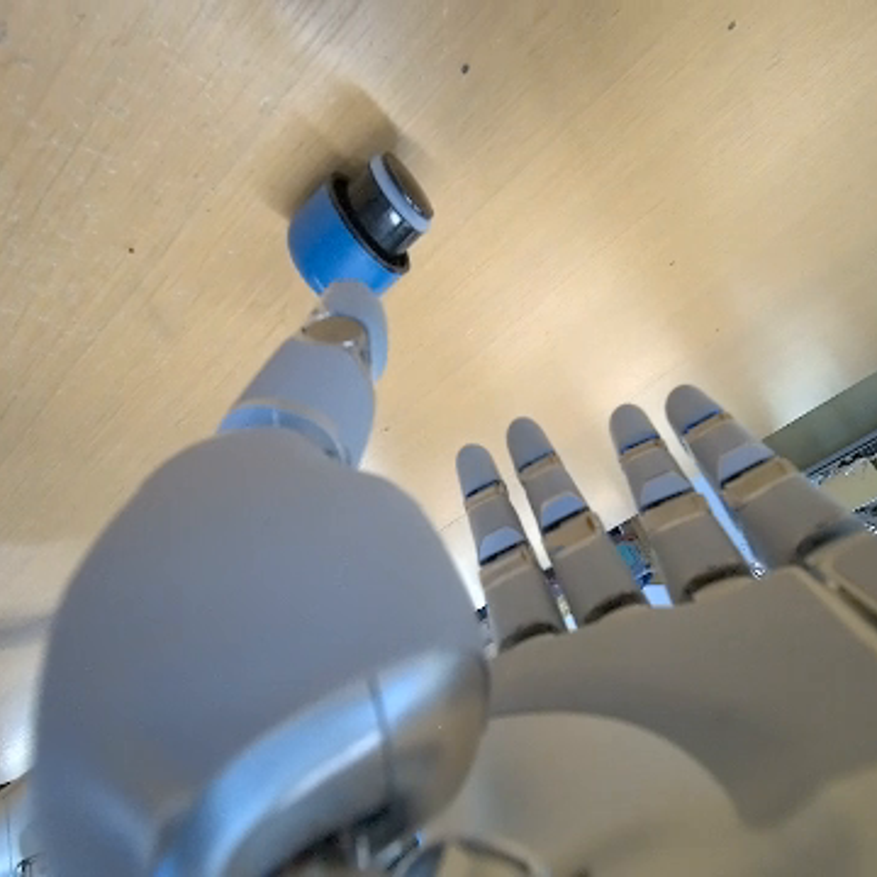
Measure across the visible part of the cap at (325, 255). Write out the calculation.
Real size ~ 3.0 cm
Opposite edges: (302, 272), (364, 229)
Apparent size = sqrt((364 - 302)**2 + (272 - 229)**2) = 75 px
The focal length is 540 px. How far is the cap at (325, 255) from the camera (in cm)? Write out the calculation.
Depth = focal length * real size / apparent size = 540 * 3.0 / 75 = 21.6 cm
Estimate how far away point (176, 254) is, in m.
0.22
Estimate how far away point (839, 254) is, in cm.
52.6
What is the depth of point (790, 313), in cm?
60.2
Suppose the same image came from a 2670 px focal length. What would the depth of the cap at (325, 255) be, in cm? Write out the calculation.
Depth = focal length * real size / apparent size = 2670 * 3.0 / 75 = 106.8 cm
